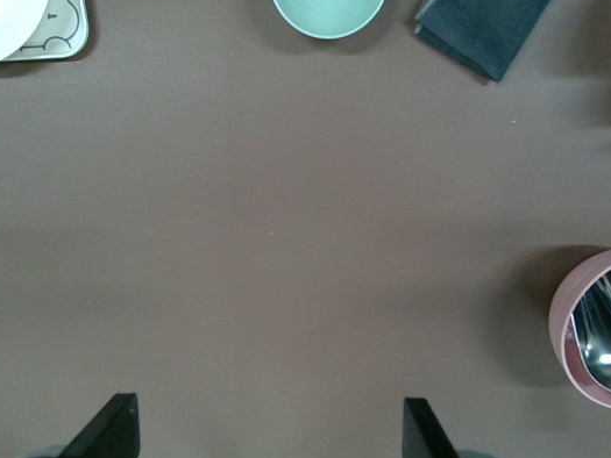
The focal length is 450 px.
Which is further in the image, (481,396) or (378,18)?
(481,396)

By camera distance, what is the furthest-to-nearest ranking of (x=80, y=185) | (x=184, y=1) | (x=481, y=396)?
1. (x=481, y=396)
2. (x=80, y=185)
3. (x=184, y=1)

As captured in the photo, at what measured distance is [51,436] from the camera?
62.6 centimetres

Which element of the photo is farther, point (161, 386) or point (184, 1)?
point (161, 386)

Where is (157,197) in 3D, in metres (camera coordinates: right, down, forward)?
(-0.180, -0.039, 0.548)

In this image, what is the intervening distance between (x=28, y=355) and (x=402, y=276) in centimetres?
51.0

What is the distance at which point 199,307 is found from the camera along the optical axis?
1.905ft

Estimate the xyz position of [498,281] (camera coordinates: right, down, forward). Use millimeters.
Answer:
(246, 67, 569)

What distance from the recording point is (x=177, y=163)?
0.539 metres

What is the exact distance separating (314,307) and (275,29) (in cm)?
33.4

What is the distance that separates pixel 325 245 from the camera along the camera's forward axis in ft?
1.838

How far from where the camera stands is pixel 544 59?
50.9 cm

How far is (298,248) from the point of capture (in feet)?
1.842

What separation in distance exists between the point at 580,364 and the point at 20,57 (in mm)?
744

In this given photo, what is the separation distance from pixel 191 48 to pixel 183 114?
73mm

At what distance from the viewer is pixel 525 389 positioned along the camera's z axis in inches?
23.78

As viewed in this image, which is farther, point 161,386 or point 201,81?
point 161,386

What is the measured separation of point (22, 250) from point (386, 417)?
52.9 cm

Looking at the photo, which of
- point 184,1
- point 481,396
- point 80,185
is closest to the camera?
point 184,1

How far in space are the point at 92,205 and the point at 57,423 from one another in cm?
32.5

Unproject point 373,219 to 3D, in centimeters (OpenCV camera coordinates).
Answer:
(8.2, -1.2, 55.2)

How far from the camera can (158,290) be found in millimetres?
575

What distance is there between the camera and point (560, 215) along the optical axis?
0.549m
